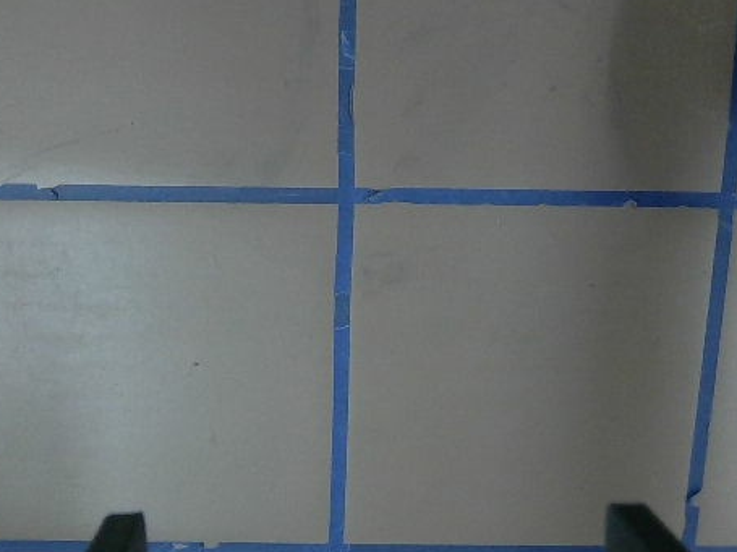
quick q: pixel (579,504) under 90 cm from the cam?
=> yep
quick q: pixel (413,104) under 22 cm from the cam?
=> nope
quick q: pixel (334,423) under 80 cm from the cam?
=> yep
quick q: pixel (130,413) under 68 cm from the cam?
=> yep
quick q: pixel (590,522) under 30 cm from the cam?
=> nope
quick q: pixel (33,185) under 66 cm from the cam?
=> yep
